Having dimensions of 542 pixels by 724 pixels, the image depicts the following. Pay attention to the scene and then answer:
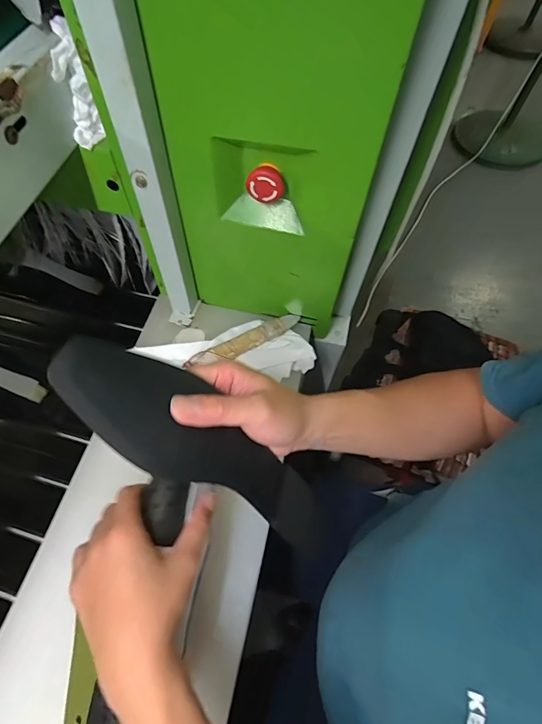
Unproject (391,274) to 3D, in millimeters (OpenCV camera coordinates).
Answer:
(482, -368, 1620)

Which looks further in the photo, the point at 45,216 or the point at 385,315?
the point at 385,315

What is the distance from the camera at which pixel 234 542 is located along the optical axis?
0.430 meters

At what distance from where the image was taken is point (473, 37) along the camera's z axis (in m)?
0.492

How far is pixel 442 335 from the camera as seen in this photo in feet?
2.640

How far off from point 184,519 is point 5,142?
0.355 m

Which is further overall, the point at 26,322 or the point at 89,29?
the point at 26,322

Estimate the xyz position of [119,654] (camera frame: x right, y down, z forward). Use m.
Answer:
(-0.110, 0.207, 0.283)

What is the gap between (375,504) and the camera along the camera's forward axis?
1.875 feet

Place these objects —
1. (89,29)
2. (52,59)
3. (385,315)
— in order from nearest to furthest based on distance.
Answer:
1. (89,29)
2. (52,59)
3. (385,315)

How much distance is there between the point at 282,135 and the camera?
1.750 ft

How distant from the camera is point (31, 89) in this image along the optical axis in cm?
29.9

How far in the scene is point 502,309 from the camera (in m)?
1.513

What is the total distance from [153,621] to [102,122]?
1.420ft

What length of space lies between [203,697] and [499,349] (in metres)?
0.772

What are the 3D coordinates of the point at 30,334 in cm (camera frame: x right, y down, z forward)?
(-38.8, -4.7, 59.7)

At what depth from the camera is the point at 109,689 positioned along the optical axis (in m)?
0.288

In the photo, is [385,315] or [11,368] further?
[385,315]

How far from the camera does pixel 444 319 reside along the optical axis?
81.1cm

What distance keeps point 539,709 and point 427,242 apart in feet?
7.750

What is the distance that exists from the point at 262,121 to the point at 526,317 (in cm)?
135.4

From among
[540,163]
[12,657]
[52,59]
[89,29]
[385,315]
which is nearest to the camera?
[89,29]

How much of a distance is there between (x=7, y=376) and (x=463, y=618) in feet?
1.861
